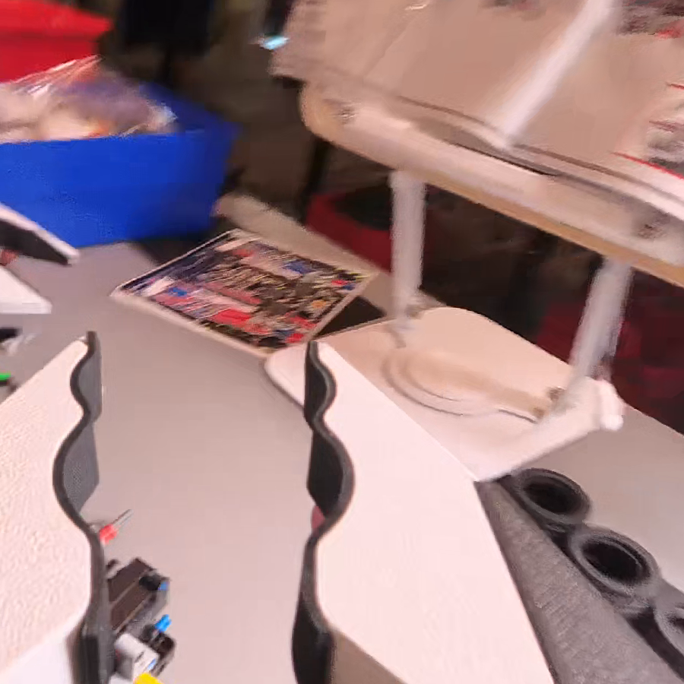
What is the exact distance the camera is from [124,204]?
559 mm

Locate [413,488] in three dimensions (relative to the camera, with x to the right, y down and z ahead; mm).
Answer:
(9, 22, 93)

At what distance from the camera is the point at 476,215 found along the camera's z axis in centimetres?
329.7

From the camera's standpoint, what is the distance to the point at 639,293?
6.368 feet

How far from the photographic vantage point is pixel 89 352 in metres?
0.118

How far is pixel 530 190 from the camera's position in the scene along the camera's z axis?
32.8 cm

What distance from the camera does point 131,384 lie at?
0.391 m

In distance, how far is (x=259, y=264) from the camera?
594mm

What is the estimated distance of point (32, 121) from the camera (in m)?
0.505

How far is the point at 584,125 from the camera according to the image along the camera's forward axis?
318 mm
